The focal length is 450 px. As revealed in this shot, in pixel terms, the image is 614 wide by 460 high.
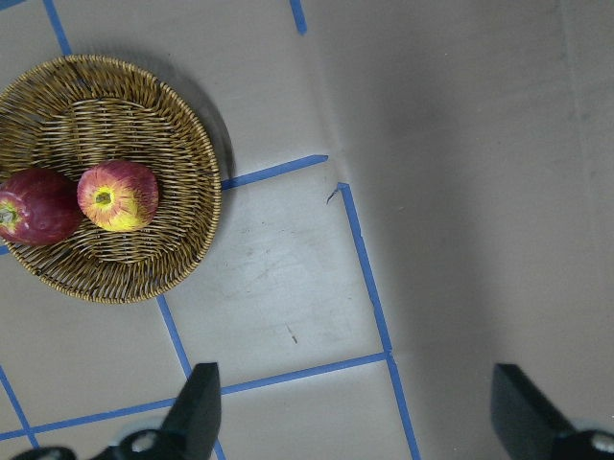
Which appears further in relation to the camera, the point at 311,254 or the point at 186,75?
the point at 311,254

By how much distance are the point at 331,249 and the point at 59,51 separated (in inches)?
13.48

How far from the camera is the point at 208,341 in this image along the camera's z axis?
527mm

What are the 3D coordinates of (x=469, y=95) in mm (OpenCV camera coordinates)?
(150, -132, 437)

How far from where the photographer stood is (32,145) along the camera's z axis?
465 mm

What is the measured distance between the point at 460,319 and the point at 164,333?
34.1 centimetres

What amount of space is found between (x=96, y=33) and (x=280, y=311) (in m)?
0.345

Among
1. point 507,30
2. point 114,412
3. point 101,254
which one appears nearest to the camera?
point 507,30

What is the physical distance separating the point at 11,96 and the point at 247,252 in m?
0.279

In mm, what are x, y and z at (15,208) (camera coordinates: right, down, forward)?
(-282, -20, 419)

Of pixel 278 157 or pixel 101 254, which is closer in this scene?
pixel 278 157

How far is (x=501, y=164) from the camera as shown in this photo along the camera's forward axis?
45.4 cm

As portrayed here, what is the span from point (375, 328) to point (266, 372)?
14.1cm

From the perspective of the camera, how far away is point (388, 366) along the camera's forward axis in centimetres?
52.3

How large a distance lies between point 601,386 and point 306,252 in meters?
0.378

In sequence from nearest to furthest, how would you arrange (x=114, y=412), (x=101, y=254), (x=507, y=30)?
(x=507, y=30) → (x=101, y=254) → (x=114, y=412)

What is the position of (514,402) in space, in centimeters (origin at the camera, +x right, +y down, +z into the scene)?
(5.5, 4.8, 12.4)

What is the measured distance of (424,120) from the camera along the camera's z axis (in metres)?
0.446

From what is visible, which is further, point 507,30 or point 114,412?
point 114,412

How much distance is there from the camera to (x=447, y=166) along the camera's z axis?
0.457 m

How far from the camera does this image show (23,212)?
42.2 centimetres

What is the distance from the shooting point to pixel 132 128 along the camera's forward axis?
45.9 centimetres

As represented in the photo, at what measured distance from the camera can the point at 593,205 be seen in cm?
46.2
